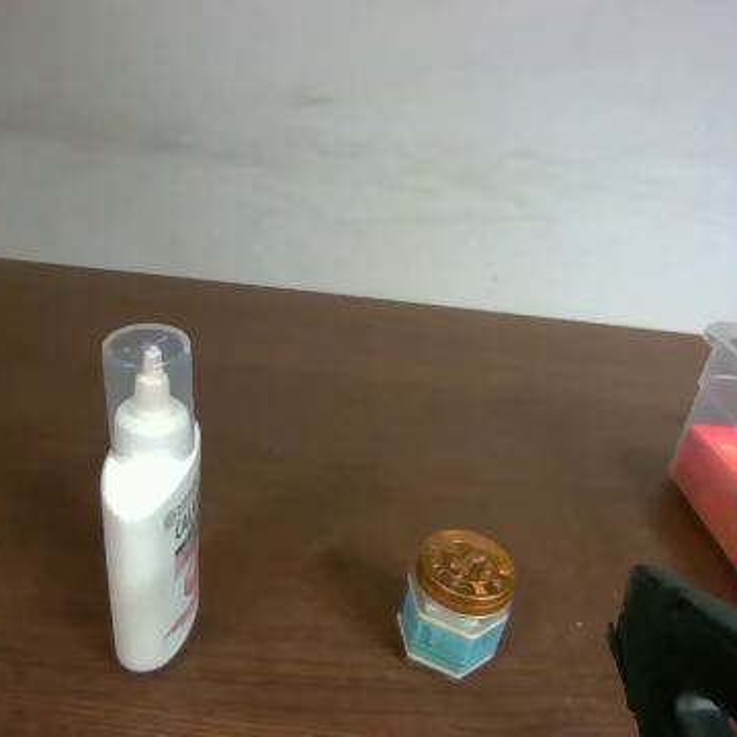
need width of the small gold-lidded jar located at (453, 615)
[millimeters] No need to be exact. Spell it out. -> forty millimetres
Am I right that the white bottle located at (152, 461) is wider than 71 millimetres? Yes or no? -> no
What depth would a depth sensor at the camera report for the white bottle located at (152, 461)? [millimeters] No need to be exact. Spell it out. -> two hundred twenty-six millimetres
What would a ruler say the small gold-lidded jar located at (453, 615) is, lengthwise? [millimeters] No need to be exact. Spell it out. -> fifty-nine millimetres
